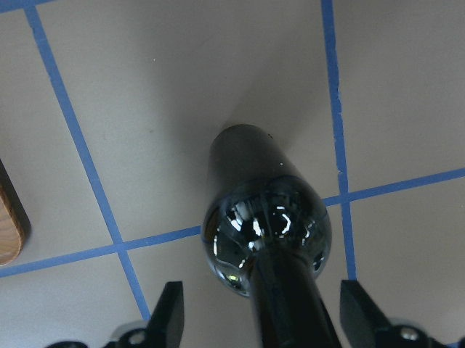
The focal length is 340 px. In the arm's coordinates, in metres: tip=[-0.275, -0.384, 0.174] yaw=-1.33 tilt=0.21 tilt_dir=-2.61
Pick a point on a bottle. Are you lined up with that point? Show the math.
Bottle: at (265, 233)
Where the gripper would land: (236, 176)
Offset right in the picture ≈ 0.004 m
Offset up in the picture ≈ 0.027 m (measured in the arm's xy plane; from this camera angle, the point appears below the landing spot)
Picture right, in the arm's axes = (cos(yaw), sin(yaw)) = (cos(-1.33), sin(-1.33)) = (0.238, -0.971)
Picture up, in the arm's axes = (-sin(yaw), cos(yaw)) = (0.971, 0.238)
Move = offset right * picture right + offset up * picture up = 0.004 * (0.238, -0.971) + 0.027 * (0.971, 0.238) = (0.027, 0.003) m
Target = tip + move = (-0.275, -0.384) + (0.027, 0.003) = (-0.248, -0.381) m
Length of the move = sqrt(0.027^2 + 0.003^2) = 0.027 m
Lined up (within 0.02 m)? 0.027 >= 0.02, so no
